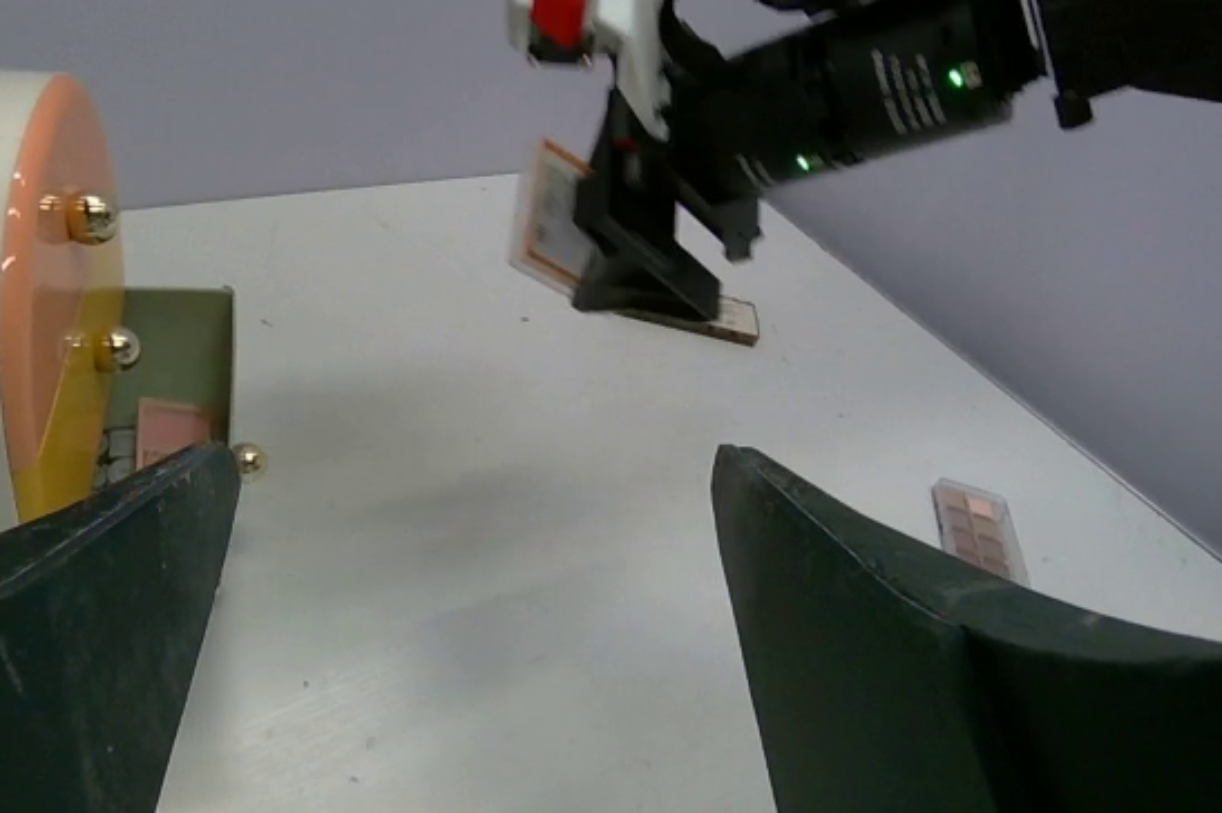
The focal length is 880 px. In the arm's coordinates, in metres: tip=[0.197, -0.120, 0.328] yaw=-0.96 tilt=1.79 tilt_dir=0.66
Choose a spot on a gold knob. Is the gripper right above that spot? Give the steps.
Gold knob: pixel (119, 347)
Going straight down, the gripper lands: below the picture
Offset right in the picture ≈ -0.140 m
Offset up in the picture ≈ 0.212 m
Picture right, in the arm's axes = (cos(yaw), sin(yaw)) = (cos(-0.96), sin(-0.96)) = (0.574, -0.819)
Picture up, in the arm's axes = (-sin(yaw), cos(yaw)) = (0.819, 0.574)
Move = offset right * picture right + offset up * picture up = -0.140 * (0.574, -0.819) + 0.212 * (0.819, 0.574) = (0.093, 0.236) m
New position = tip + move = (0.197, -0.120) + (0.093, 0.236) = (0.290, 0.116) m
Length of the move = sqrt(0.093^2 + 0.236^2) = 0.254 m
Lined up (within 0.02 m)? 0.254 >= 0.02, so no
